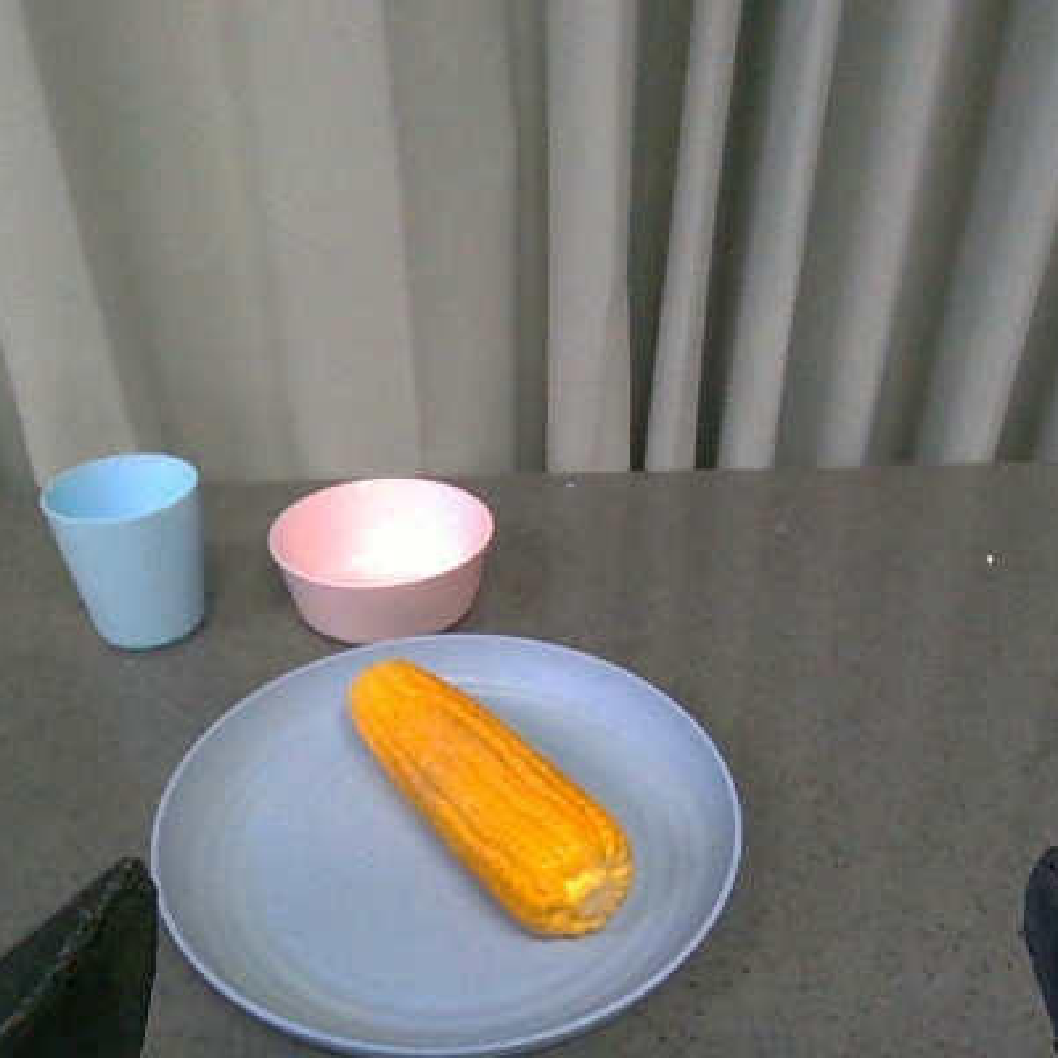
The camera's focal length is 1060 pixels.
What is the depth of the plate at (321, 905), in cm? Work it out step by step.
Real size ≈ 21.8 cm
Opposite edges: (152, 849), (739, 849)
Size in pixels = 739 - 152 = 587 px
Depth = focal length * real size / size in pixels = 1060 * 21.8 / 587 = 39.4 cm
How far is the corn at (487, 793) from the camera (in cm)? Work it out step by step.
Real size ≈ 4.7 cm
Opposite edges: (443, 838), (531, 750)
Size in pixels = sqrt((531 - 443)^2 + (838 - 750)^2) = 124 px
Depth = focal length * real size / size in pixels = 1060 * 4.7 / 124 = 40.2 cm
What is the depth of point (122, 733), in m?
0.496
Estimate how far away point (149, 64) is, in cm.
59.4
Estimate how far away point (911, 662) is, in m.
0.537
